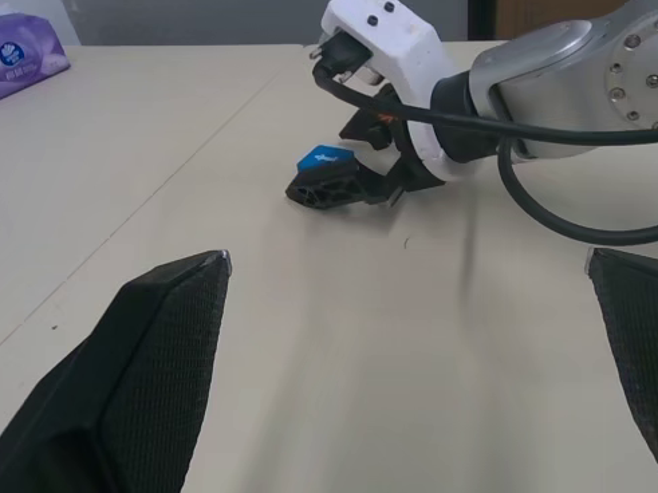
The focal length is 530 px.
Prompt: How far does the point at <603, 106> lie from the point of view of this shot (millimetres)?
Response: The depth is 211 mm.

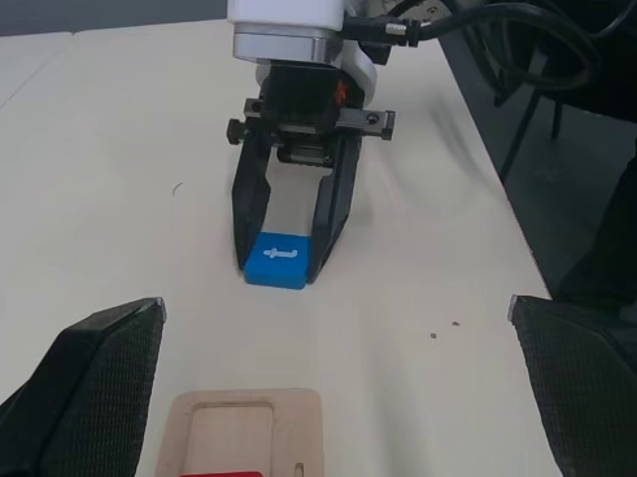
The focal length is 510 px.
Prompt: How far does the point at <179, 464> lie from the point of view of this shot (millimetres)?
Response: The depth is 180 mm.

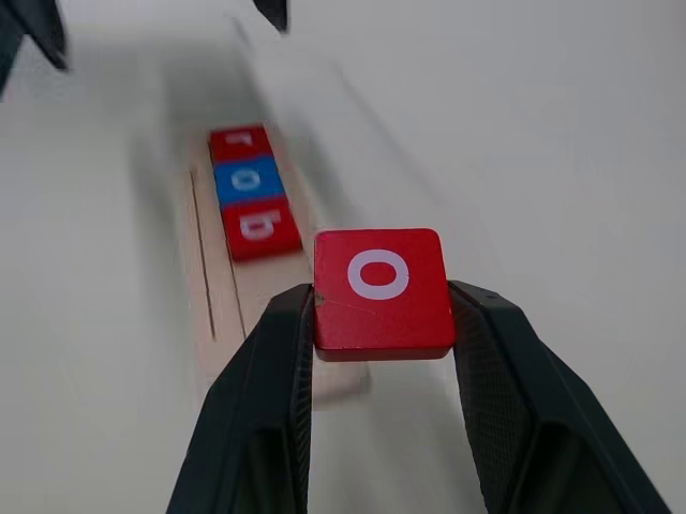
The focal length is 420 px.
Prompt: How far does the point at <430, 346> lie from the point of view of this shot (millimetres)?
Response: The depth is 87 mm.

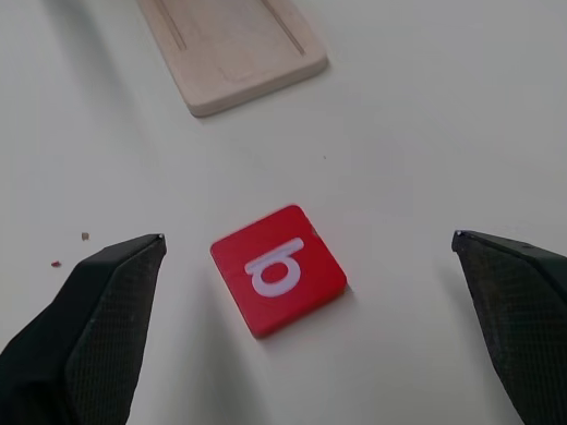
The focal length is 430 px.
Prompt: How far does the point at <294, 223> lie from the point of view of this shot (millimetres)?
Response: The depth is 138 mm.

